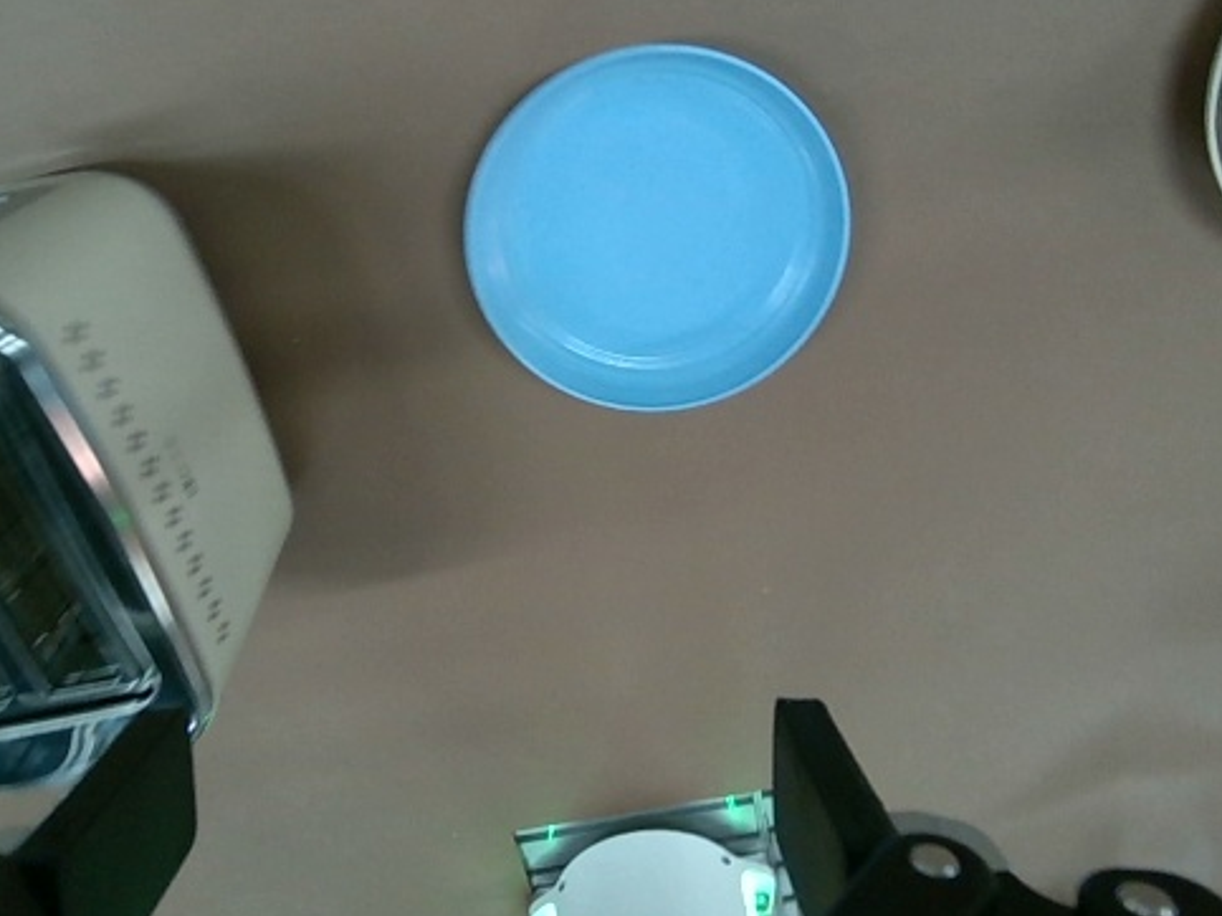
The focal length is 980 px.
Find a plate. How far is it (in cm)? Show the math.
Pixel: (659, 223)
Endpoints: (466, 227), (848, 227)
Apparent size = 848 − 466 = 382 px
Real size ≈ 19.9 cm
Depth = focal length × real size ÷ apparent size = 980 × 19.9 ÷ 382 = 51.1 cm
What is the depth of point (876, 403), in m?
0.578
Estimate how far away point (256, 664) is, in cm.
65.6
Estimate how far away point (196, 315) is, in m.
0.497
